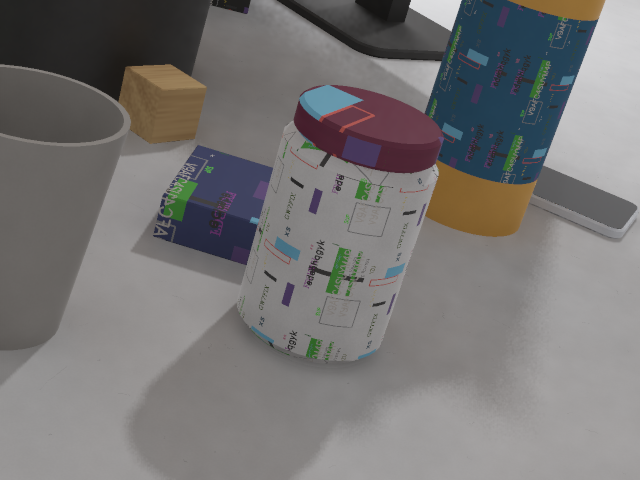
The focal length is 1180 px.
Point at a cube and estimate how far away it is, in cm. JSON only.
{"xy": [162, 102], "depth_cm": 76.7}
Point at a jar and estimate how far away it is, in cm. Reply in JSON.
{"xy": [339, 223], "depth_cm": 54.7}
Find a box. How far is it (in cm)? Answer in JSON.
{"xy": [214, 204], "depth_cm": 65.5}
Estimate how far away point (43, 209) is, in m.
0.487
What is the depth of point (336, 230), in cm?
54.9
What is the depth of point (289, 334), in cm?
57.5
